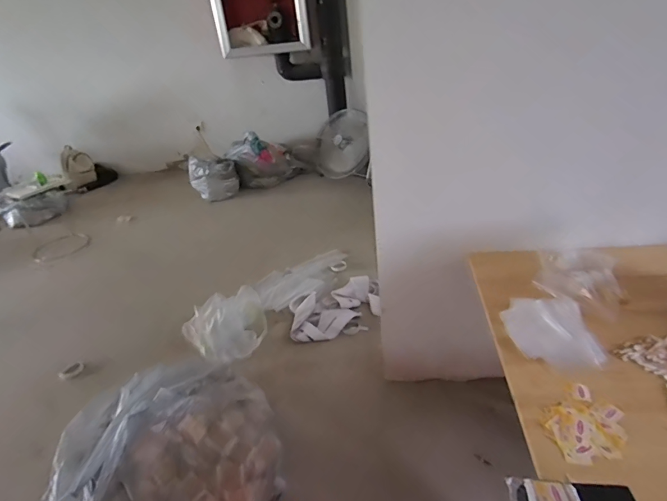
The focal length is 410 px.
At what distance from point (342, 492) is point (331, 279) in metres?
1.121

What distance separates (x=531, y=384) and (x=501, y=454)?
0.558 m

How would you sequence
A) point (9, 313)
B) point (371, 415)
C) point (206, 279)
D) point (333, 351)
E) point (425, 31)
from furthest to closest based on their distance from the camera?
1. point (206, 279)
2. point (9, 313)
3. point (333, 351)
4. point (371, 415)
5. point (425, 31)

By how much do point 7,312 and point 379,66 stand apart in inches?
94.47

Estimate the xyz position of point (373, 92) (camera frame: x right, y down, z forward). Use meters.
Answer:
(0.115, -0.456, 1.189)

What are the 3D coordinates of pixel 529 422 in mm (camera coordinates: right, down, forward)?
(353, 311, 742)

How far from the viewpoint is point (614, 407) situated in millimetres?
748

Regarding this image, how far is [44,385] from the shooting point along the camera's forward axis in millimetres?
1829

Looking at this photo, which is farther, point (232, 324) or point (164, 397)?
point (232, 324)

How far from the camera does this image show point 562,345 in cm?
85.7

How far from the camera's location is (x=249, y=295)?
1.851 metres

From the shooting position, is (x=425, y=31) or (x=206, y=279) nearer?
(x=425, y=31)

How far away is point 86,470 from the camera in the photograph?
1068mm

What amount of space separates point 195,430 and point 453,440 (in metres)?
0.792

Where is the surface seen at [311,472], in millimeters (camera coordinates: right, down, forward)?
(-65, 653, 1211)

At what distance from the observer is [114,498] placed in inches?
43.72

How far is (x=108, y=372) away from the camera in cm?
206.3

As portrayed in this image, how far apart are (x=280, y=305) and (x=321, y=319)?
9.60 inches

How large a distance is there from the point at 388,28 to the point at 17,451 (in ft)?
6.360

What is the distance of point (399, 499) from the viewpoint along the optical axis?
3.805ft

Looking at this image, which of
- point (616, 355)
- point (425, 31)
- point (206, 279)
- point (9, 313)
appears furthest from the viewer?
point (206, 279)

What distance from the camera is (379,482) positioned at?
1.201 meters

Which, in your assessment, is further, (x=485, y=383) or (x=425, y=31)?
(x=485, y=383)
